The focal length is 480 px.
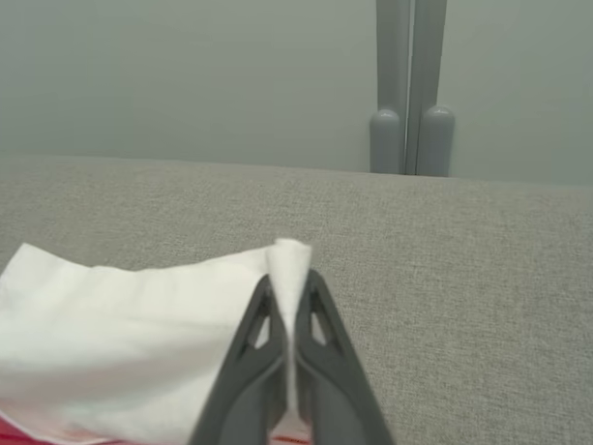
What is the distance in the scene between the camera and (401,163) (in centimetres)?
67.5

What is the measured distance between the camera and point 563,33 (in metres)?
0.517

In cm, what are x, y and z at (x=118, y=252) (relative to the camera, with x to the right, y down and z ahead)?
(-11.5, 1.9, 30.1)

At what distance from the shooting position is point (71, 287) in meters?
0.154

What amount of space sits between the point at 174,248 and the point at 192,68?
420mm

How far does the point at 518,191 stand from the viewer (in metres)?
0.331

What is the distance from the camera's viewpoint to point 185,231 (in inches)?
12.33

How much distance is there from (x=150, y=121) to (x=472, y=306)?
609mm

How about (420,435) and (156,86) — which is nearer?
(420,435)

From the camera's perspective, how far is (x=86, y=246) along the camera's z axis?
31.0 centimetres

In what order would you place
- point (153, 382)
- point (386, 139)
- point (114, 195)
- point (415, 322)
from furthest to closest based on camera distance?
point (386, 139)
point (114, 195)
point (415, 322)
point (153, 382)

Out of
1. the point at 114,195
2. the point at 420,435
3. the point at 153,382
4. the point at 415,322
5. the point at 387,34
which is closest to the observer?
the point at 153,382

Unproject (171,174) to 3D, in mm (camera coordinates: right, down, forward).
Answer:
(-102, -39, 385)

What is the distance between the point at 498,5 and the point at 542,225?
0.328m

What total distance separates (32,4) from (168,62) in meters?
0.200

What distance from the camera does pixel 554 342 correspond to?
0.227 metres

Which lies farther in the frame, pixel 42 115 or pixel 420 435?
pixel 42 115

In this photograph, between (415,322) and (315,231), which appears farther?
(315,231)

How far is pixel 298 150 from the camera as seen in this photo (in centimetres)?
70.1

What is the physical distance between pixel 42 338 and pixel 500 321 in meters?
0.205

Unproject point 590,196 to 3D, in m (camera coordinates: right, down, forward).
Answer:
(0.190, -0.016, 0.314)

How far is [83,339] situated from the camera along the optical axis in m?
0.135

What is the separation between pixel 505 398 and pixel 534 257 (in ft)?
0.307
